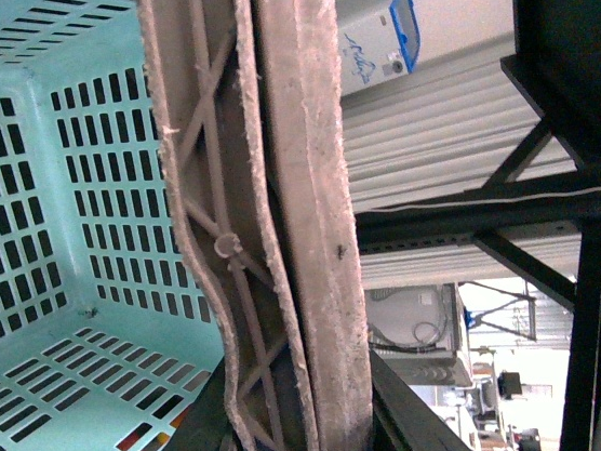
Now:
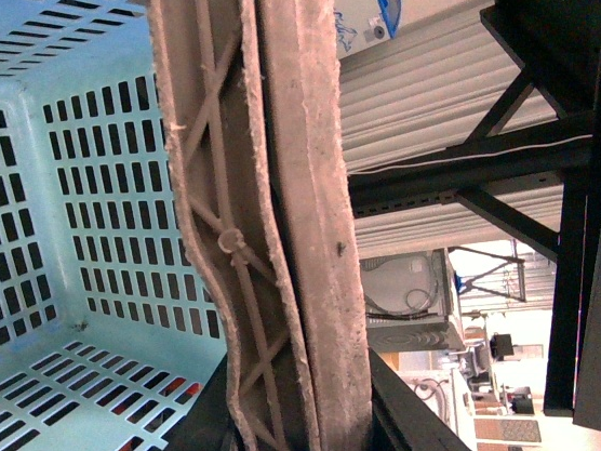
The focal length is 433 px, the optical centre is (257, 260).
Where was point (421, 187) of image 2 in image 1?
[437, 228]
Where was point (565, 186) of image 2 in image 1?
[583, 236]
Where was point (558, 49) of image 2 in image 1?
[577, 100]
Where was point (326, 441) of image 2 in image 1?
moved
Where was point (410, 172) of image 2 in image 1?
[427, 212]
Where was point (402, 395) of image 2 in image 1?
on the gripper
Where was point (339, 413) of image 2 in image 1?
moved
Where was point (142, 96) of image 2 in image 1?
hidden
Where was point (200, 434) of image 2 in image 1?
on the gripper
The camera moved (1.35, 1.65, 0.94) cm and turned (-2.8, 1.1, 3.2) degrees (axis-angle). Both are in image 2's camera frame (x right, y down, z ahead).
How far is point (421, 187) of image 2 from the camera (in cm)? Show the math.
In image 1: (437, 228)
Lens distortion: small
With the camera's turn undone = (437, 228) rotated by (2.8, -1.1, -3.2) degrees = (426, 197)
Disparity in y = 197 - 187 = 10 px
Pixels from centre = 197 - 260 = -63 px
Depth = (focal length · move down - pixels from centre · move ahead) / disparity = (433 · 1.65 - (-63) · 0.94) / 10 = (714.45 - (-59.22)) / 10 = 773.67 / 10 = 77.4 cm
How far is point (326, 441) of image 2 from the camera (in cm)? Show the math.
In image 1: it moved, so can't triangulate
Estimated depth ≈ 7.3 cm
